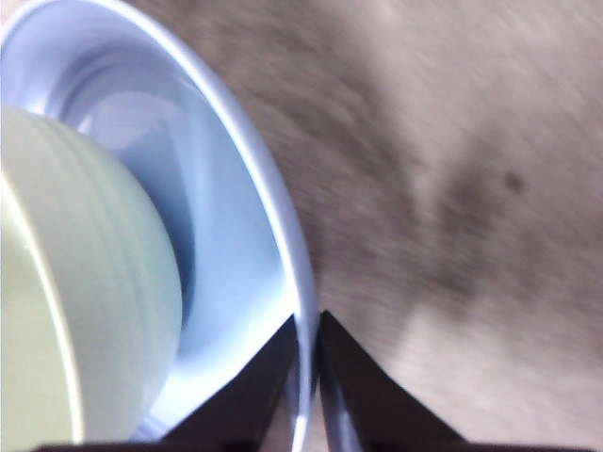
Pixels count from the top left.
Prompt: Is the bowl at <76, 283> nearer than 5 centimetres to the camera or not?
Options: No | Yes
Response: No

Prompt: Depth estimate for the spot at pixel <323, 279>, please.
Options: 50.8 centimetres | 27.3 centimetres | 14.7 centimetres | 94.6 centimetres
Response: 14.7 centimetres

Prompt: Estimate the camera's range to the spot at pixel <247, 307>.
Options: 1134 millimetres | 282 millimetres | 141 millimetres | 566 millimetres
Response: 141 millimetres

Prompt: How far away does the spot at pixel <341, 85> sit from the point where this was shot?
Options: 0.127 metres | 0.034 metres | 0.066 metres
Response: 0.127 metres

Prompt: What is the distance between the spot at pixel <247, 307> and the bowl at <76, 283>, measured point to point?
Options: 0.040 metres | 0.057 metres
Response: 0.057 metres

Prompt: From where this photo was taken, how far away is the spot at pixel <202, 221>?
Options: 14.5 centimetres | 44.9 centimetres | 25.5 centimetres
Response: 14.5 centimetres

